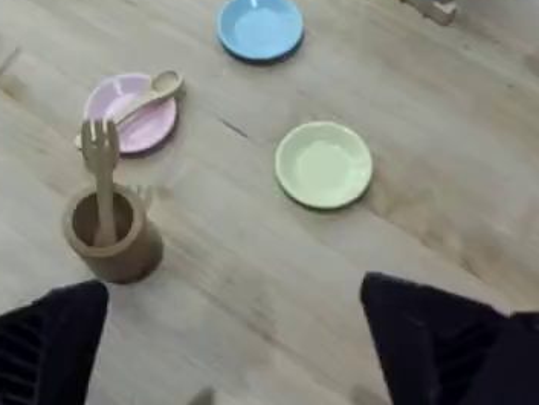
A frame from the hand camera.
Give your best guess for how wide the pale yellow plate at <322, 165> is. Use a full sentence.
The estimated width of the pale yellow plate at <322, 165> is 3.1 in.

